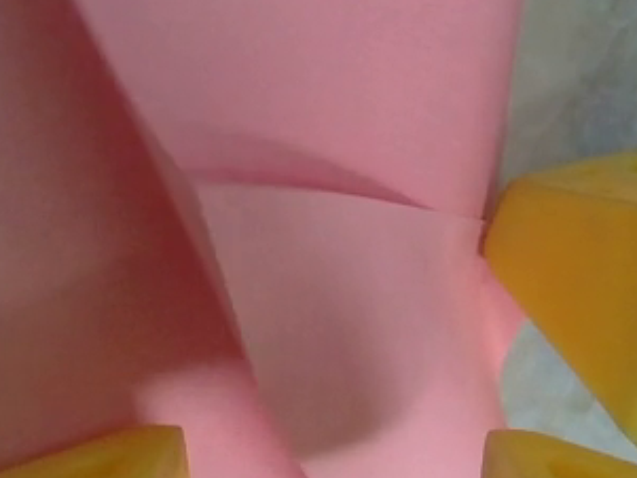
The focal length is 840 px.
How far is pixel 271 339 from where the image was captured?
11.0cm

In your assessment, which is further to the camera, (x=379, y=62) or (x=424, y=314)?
(x=424, y=314)

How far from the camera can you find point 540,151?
154mm

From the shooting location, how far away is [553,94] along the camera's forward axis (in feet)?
0.497

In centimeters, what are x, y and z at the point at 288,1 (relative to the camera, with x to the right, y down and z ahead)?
(-0.3, -2.8, 9.5)

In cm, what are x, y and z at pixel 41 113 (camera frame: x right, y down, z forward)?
(-2.5, -1.1, 7.5)

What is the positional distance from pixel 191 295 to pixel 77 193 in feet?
0.069

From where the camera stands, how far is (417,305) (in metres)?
0.131

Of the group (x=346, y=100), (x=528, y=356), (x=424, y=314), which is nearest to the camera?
(x=346, y=100)

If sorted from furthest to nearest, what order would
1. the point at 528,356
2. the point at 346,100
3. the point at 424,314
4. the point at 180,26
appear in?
1. the point at 528,356
2. the point at 424,314
3. the point at 346,100
4. the point at 180,26

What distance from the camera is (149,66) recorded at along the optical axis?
82 millimetres

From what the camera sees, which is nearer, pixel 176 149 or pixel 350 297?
pixel 176 149

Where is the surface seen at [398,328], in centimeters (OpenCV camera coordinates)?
(1.2, 1.4, 12.9)

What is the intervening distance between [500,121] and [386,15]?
38mm

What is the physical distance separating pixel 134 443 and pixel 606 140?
128mm

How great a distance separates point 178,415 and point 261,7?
0.159ft

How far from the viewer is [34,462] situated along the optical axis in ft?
0.274

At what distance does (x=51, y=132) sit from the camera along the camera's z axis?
76 millimetres

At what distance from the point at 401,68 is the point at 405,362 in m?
0.047

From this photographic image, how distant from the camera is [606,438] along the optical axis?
9.11 inches

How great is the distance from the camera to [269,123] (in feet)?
0.324

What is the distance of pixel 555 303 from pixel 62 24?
0.077m
